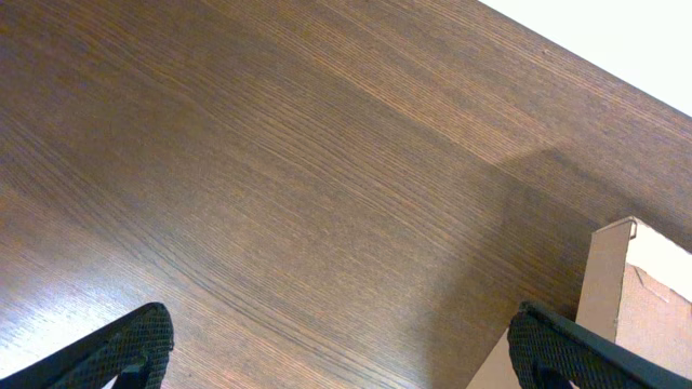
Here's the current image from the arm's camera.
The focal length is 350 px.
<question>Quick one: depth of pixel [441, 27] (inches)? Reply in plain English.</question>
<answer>The depth is 14.9 inches.</answer>
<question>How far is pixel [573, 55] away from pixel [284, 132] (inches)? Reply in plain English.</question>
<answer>Approximately 12.7 inches.</answer>
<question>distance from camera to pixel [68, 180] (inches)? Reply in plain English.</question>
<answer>The camera is 14.5 inches from pixel [68, 180].</answer>
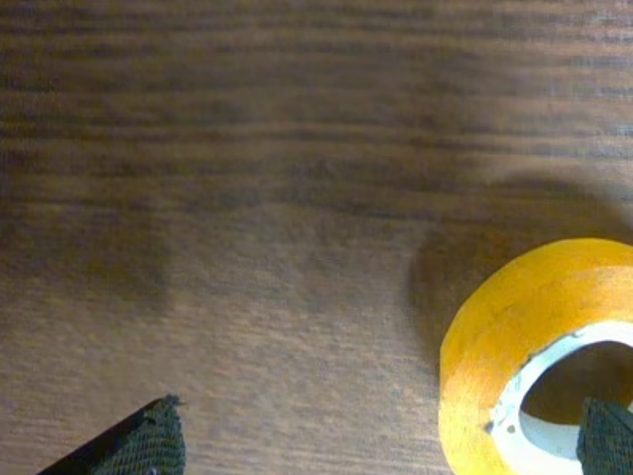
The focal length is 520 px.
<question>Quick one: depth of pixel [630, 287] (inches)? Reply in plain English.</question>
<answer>The depth is 3.2 inches.</answer>
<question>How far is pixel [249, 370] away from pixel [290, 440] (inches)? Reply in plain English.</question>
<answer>Approximately 0.8 inches.</answer>
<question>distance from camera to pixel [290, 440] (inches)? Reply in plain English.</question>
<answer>The camera is 5.0 inches from pixel [290, 440].</answer>
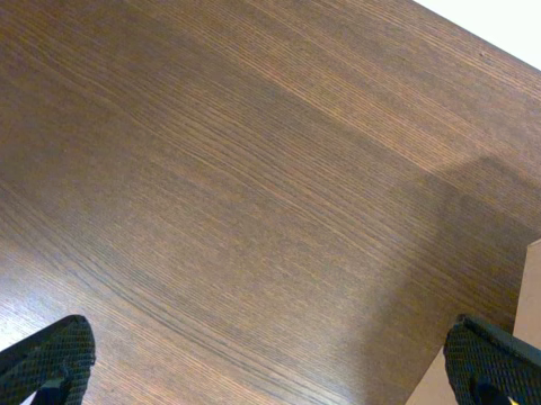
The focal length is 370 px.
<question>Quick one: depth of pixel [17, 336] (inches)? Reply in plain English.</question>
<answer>The depth is 14.5 inches.</answer>
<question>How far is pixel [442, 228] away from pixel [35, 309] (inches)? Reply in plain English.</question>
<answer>Approximately 16.5 inches.</answer>
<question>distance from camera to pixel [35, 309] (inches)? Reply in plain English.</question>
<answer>The camera is 14.5 inches from pixel [35, 309].</answer>
